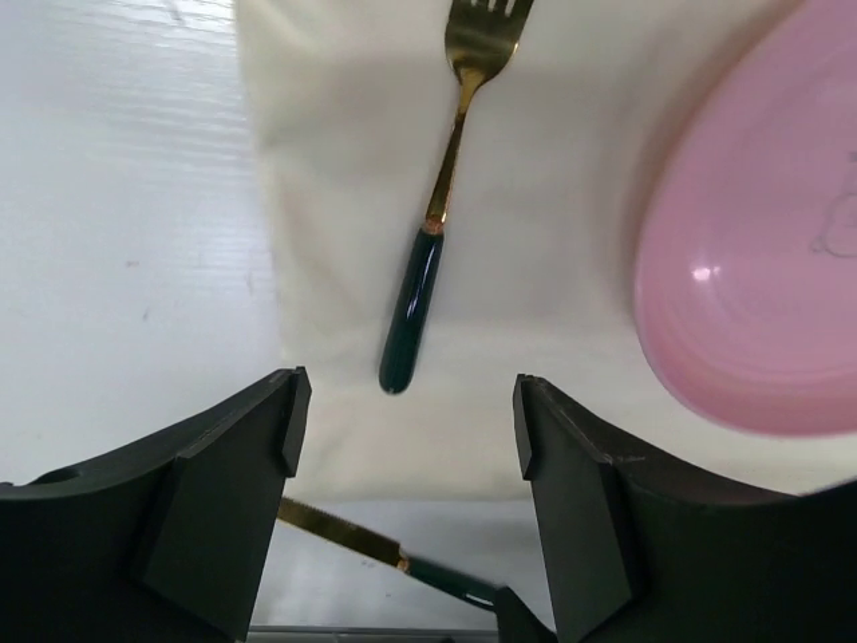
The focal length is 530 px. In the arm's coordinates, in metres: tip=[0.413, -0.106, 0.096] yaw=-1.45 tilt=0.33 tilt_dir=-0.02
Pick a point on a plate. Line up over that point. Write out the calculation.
Plate: at (745, 288)
Where the gripper would land: (406, 270)
Gap right in the picture ≈ 0.143 m
Gap up in the picture ≈ -0.010 m
Picture right, in the arm's axes = (cos(yaw), sin(yaw)) = (cos(-1.45), sin(-1.45)) = (0.121, -0.993)
Picture up, in the arm's axes = (-sin(yaw), cos(yaw)) = (0.993, 0.121)
Move = gap right * picture right + gap up * picture up = 0.143 * (0.121, -0.993) + (-0.010) * (0.993, 0.121) = (0.007, -0.143) m
New position = tip + move = (0.413, -0.106) + (0.007, -0.143) = (0.420, -0.249) m
Distance to move = sqrt(0.007^2 + (-0.143)^2) = 0.143 m
Lined up before the move (within 0.02 m)? 0.143 >= 0.02, so no
